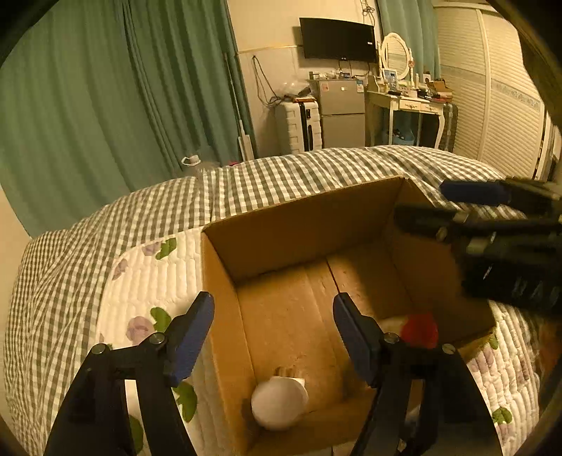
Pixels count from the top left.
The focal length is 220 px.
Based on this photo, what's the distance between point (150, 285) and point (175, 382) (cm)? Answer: Taking depth into account, point (150, 285) and point (175, 382) are 24 cm apart.
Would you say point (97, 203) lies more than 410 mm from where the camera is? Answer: yes
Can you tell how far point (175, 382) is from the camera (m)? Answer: Relative to the camera, point (175, 382) sits at a depth of 0.06 m.
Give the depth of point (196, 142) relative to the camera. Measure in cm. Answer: The estimated depth of point (196, 142) from the camera is 185 cm.
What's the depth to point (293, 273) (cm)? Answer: The distance between the lens and point (293, 273) is 26 cm.
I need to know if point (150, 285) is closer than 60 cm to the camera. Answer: yes
